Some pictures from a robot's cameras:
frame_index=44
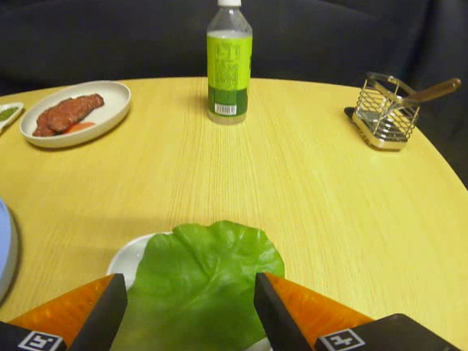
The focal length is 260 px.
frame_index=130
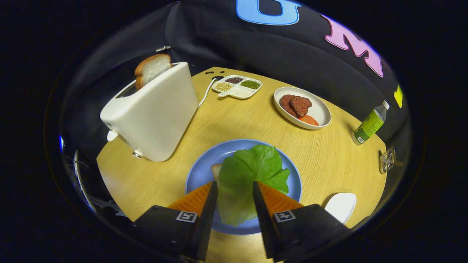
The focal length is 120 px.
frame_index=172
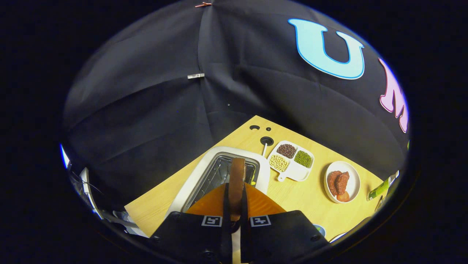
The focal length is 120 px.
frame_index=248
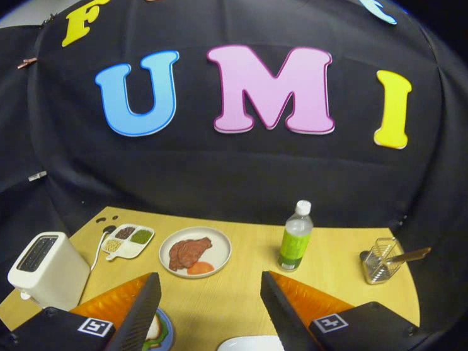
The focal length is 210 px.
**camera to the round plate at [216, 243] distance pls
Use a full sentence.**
Looking through the camera, the round plate at [216, 243] is about 0.561 m away.

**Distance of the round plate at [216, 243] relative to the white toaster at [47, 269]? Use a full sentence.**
The 3D distance between the white toaster at [47, 269] and the round plate at [216, 243] comes to 0.457 m.

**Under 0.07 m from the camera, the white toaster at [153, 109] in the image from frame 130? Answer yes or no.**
no

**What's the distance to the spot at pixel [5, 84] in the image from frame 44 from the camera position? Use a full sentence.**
The spot at pixel [5, 84] in the image from frame 44 has a depth from the camera of 0.497 m.

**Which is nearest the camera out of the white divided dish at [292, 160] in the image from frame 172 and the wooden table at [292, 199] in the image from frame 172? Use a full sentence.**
The nearer to the camera, of the white divided dish at [292, 160] in the image from frame 172 and the wooden table at [292, 199] in the image from frame 172, is the wooden table.

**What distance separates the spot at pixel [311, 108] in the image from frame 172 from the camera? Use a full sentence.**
The distance between the lens and the spot at pixel [311, 108] in the image from frame 172 is 0.436 m.

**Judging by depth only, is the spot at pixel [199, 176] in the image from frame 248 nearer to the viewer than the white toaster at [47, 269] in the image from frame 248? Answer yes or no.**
no

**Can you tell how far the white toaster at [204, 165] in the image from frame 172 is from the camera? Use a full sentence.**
The distance between the camera and the white toaster at [204, 165] in the image from frame 172 comes out to 0.191 m.

